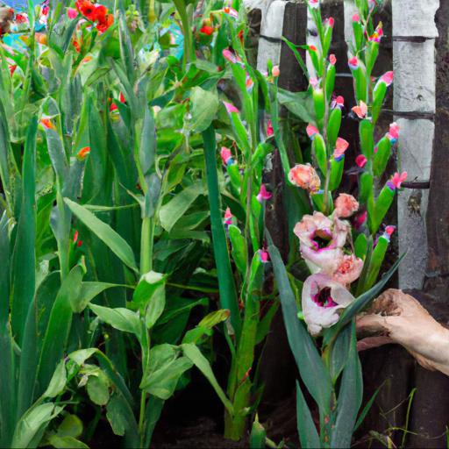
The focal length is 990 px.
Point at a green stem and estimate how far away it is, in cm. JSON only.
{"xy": [146, 245], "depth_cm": 159.8}
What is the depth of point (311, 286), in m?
1.627
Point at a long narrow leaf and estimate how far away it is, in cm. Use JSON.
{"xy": [220, 235], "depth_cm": 169.6}
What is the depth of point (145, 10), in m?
1.654
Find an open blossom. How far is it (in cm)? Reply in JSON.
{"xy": [323, 302], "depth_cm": 164.5}
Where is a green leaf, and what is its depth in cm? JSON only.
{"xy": [25, 239], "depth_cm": 157.0}
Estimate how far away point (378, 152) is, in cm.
168.9
